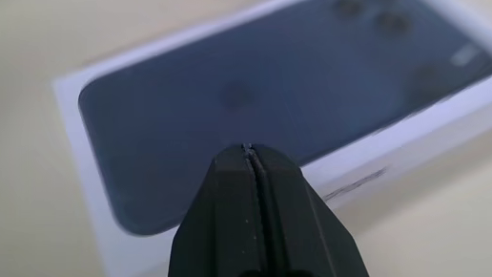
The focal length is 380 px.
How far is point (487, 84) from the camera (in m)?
0.129
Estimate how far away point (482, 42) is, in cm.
13.9
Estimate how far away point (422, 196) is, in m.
0.139
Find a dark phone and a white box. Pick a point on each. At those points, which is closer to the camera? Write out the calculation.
Dark phone: at (391, 45), depth ≈ 14.4 cm
White box: at (367, 167), depth ≈ 12.1 cm
Comparison: 12.1 < 14.4
Closer to the camera: white box
